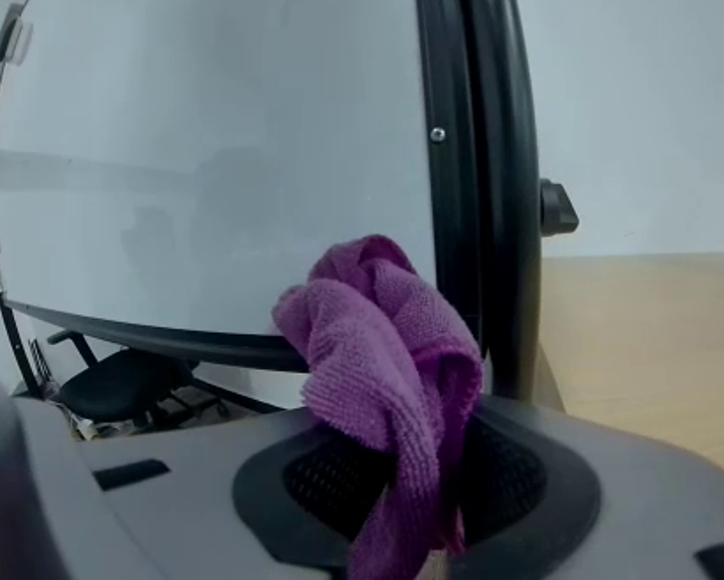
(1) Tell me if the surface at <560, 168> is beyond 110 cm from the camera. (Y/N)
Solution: N.
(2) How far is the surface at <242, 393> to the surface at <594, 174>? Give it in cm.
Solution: 160.7 cm.
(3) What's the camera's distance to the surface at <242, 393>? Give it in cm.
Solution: 123.6 cm.
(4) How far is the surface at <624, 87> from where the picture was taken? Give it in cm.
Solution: 39.0 cm.
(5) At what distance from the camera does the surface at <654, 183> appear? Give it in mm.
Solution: 429 mm.
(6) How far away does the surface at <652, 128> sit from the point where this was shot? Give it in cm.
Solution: 38.7 cm.
